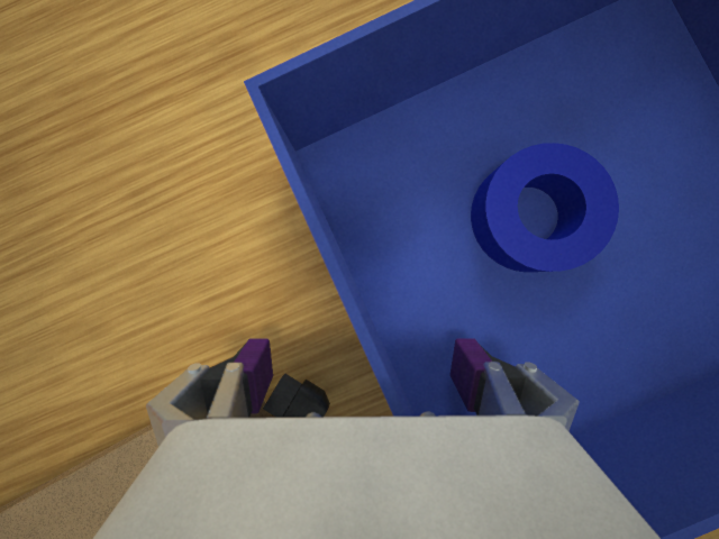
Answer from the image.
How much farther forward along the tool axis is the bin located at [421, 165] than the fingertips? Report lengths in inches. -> 1.8
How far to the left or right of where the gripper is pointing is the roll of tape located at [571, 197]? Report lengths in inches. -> right 4.1
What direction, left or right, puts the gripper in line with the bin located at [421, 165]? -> right
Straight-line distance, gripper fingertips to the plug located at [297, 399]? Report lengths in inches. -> 1.6
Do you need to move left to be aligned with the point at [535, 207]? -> No.
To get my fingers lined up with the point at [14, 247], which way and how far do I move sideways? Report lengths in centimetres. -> left 20.8
